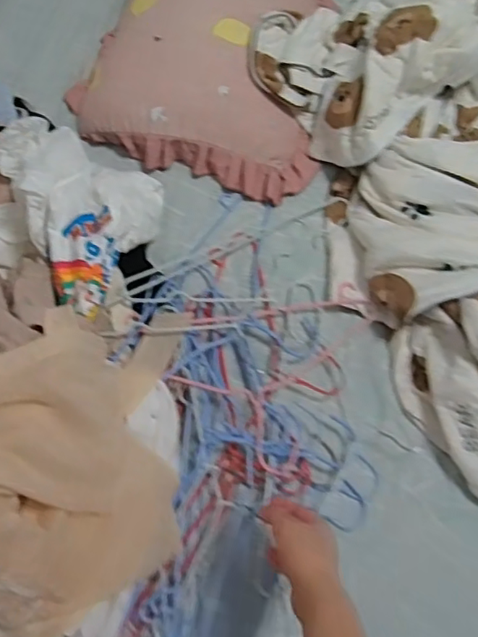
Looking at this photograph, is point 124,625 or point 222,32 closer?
point 124,625

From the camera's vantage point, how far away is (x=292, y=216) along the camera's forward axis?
941 millimetres

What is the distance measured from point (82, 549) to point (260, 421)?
26.5 cm

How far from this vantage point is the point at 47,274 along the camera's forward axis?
2.476 feet

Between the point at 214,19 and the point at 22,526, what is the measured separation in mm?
785

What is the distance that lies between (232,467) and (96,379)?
222 mm

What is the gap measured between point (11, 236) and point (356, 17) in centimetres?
67.6

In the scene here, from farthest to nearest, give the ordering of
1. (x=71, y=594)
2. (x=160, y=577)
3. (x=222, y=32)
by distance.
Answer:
(x=222, y=32), (x=160, y=577), (x=71, y=594)

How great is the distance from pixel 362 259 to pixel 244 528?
39.5 cm

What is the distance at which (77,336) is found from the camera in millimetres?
691

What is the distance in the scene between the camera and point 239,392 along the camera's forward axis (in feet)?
2.763

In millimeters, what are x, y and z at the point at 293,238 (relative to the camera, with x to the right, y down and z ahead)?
(88, -135, 932)

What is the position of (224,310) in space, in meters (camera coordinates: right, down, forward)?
(-0.023, -0.019, 0.889)

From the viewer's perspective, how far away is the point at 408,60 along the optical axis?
0.850 m

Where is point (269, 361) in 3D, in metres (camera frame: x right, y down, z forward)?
(0.042, 0.054, 0.880)

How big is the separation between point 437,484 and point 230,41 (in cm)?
72.7

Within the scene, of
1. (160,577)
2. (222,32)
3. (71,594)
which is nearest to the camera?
(71,594)

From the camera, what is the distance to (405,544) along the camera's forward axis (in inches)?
32.41

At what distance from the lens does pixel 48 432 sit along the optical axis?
0.669 m

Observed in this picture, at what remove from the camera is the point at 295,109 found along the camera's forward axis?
968mm

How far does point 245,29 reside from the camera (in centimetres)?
91.3

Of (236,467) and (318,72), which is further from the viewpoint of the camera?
(318,72)

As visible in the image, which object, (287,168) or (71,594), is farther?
(287,168)
